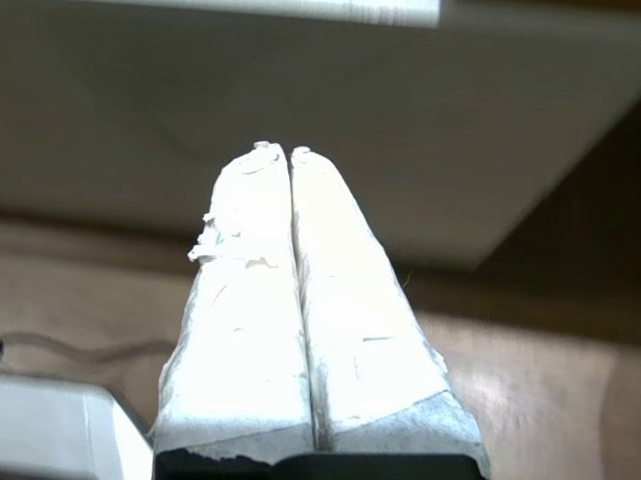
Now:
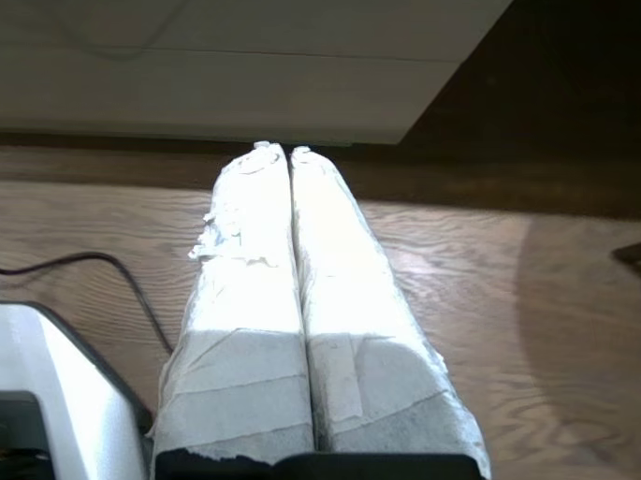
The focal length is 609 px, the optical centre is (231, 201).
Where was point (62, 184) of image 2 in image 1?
[142, 274]
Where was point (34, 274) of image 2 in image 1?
[108, 358]
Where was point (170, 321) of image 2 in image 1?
hidden
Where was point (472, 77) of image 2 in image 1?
[555, 201]
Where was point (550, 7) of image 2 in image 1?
[639, 137]
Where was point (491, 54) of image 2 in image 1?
[576, 180]
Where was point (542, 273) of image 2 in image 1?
[630, 414]
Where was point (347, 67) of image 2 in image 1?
[427, 188]
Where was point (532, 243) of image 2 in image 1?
[619, 380]
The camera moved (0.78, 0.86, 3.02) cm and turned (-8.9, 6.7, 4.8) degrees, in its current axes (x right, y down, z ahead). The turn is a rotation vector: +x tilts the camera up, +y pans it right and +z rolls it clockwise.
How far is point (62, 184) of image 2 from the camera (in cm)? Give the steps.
Same point in image 1: (142, 274)
Lens distortion: small
With the camera's turn undone = (142, 274) rotated by (8.9, -6.7, -4.8) degrees = (71, 190)
Shift in x = 71 − 62 = 9 px, too small to triangulate
Depth ≈ 94.1 cm
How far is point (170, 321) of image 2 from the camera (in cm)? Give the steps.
Same point in image 1: hidden, so can't triangulate
Depth ≈ 88.5 cm
